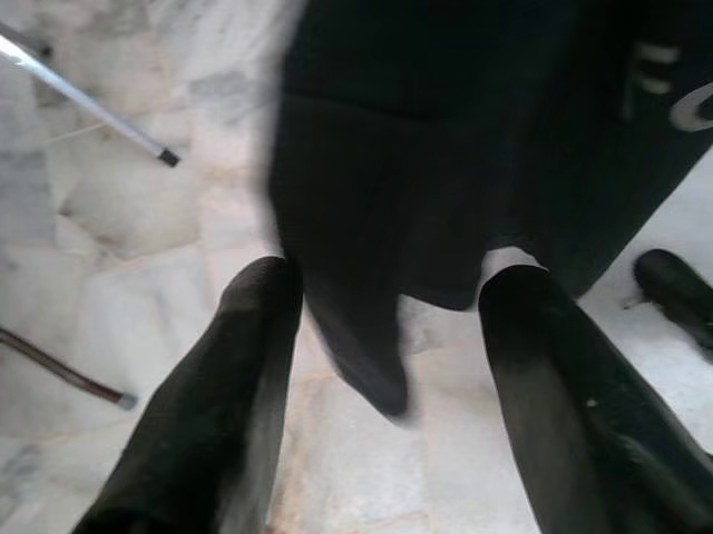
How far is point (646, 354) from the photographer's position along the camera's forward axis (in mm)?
612

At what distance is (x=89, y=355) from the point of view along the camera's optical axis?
2.668 ft

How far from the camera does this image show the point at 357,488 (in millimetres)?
669

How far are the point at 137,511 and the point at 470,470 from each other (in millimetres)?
629

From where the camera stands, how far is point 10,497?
814 mm

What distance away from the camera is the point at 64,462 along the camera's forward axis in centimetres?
79.9

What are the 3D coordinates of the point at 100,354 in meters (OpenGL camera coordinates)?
(-0.475, -0.154, -0.808)

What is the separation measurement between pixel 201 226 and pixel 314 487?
483mm

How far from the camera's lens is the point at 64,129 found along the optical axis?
0.907 metres

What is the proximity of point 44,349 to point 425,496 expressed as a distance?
2.429 feet

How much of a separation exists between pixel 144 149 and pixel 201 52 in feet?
0.725

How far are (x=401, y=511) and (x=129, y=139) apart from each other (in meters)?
0.827

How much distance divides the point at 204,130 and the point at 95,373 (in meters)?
0.491

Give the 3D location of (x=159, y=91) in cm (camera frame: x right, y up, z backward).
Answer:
(-39.7, 35.3, -87.3)

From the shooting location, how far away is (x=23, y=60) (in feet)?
2.206

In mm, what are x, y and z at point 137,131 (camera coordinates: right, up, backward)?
(-399, 247, -790)

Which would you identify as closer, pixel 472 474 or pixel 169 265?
pixel 472 474

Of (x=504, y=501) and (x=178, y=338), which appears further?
(x=178, y=338)

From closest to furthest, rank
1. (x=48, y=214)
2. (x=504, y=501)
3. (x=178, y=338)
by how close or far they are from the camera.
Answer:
(x=504, y=501) → (x=178, y=338) → (x=48, y=214)

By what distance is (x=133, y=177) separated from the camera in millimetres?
853

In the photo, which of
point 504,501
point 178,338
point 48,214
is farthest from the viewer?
point 48,214

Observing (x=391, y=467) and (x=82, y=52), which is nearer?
(x=391, y=467)

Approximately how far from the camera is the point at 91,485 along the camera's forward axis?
782mm
